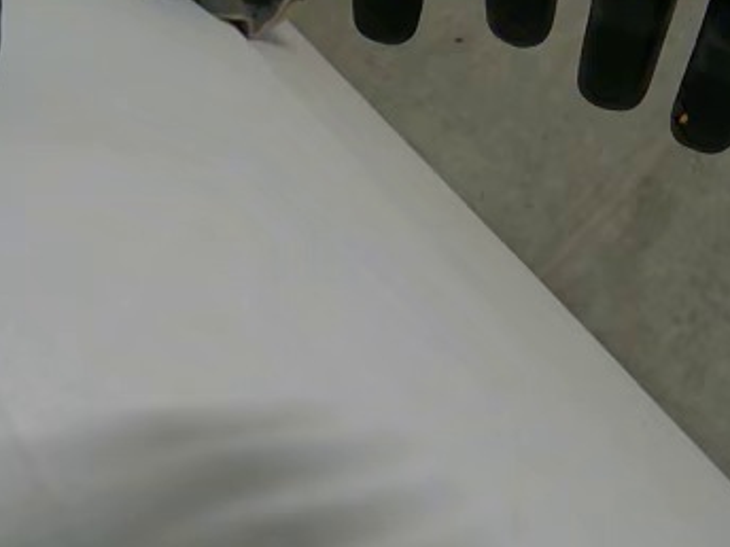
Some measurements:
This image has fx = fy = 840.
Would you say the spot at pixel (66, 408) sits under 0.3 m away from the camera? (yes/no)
yes
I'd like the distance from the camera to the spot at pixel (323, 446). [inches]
11.4
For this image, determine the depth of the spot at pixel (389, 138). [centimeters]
75.0
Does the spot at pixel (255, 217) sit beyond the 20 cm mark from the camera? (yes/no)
yes
